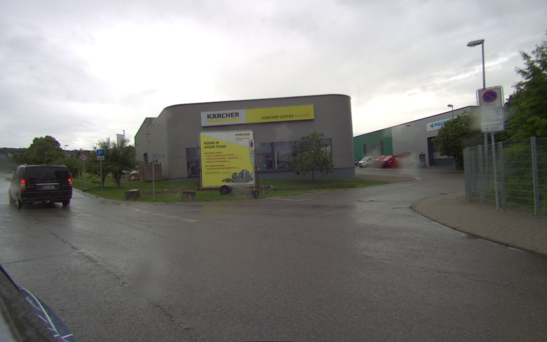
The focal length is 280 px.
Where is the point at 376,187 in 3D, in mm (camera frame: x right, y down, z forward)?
(8277, 1303, 21868)

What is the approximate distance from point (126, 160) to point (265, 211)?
18807 millimetres

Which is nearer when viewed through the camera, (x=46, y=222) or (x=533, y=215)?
(x=533, y=215)

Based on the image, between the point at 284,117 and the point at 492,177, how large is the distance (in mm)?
18873

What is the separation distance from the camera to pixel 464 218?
26.3ft

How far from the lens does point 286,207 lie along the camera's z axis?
39.2 feet

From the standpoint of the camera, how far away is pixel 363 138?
209 feet

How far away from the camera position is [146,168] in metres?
31.2

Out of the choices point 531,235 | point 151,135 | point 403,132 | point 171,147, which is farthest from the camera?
point 403,132

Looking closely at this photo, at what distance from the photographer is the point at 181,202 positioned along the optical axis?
14.9 metres

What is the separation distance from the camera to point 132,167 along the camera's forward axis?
26083mm

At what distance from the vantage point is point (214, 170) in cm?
1897

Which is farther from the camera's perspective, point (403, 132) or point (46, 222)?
point (403, 132)

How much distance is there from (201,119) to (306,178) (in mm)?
12696

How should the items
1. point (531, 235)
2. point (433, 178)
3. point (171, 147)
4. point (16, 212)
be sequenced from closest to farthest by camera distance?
1. point (531, 235)
2. point (16, 212)
3. point (433, 178)
4. point (171, 147)

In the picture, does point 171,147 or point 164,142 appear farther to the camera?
point 164,142

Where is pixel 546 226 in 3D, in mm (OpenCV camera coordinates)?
(6355, 1263, 6520)

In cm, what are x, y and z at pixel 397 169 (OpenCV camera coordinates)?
(2047, -8, 4537)

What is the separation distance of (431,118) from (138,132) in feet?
174

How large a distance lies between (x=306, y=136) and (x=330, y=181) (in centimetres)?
577

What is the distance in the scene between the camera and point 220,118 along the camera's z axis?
30065mm

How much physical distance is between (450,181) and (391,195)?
10688 millimetres

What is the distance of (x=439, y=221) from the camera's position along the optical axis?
7.99m
